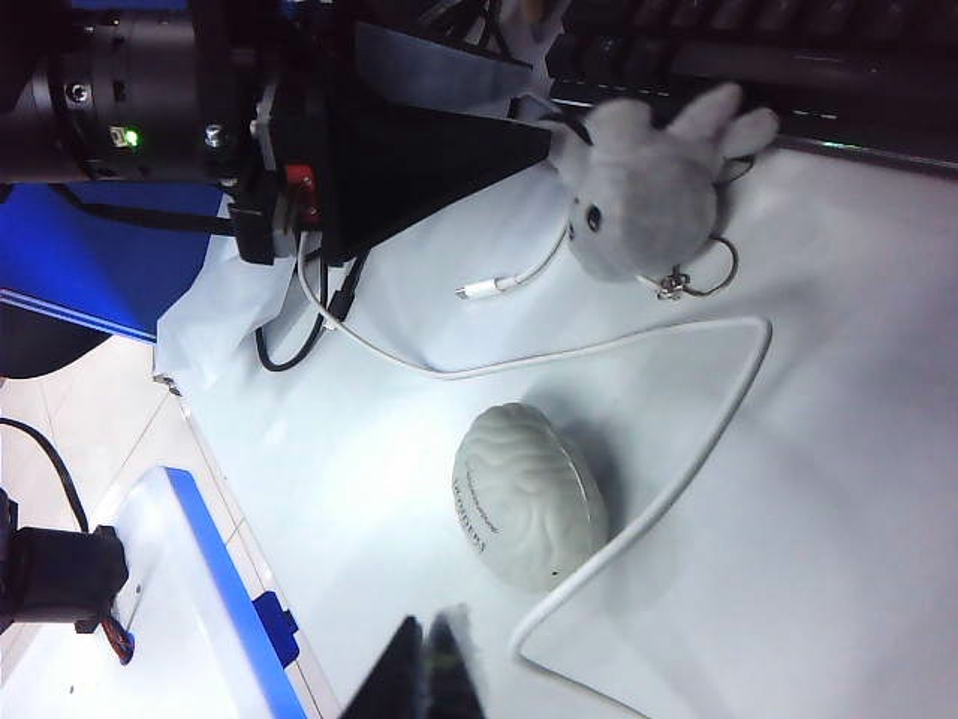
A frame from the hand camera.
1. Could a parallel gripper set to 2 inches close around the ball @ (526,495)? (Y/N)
N
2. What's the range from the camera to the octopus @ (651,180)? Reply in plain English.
In this image, the depth of the octopus @ (651,180) is roughly 24.3 centimeters.
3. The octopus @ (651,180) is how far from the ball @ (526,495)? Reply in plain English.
From the ball @ (526,495) to the octopus @ (651,180) it is 12.1 centimeters.
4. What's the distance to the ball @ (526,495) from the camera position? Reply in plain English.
The distance from the camera to the ball @ (526,495) is 24.1 centimeters.
